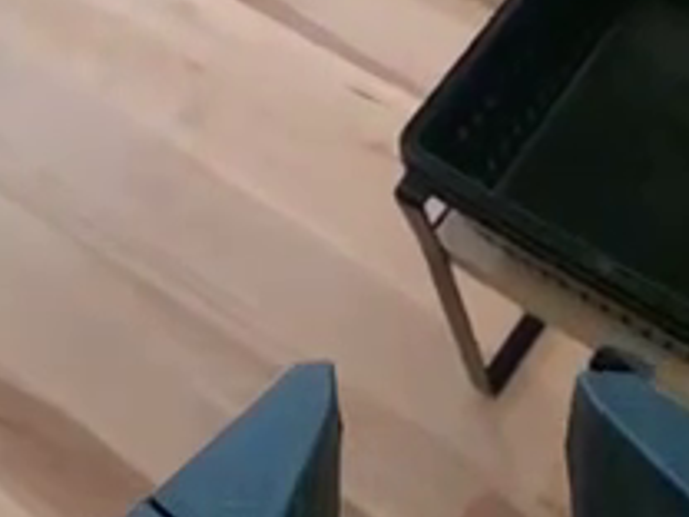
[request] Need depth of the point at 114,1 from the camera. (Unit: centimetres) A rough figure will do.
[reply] Around 59 centimetres
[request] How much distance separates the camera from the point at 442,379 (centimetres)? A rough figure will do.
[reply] Around 48 centimetres
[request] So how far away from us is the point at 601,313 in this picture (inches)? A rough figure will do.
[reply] Around 13 inches
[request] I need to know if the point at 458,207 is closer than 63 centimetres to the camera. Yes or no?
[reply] Yes
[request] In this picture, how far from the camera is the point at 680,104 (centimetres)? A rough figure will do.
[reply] Around 34 centimetres
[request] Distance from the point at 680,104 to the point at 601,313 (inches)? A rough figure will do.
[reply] Around 3 inches
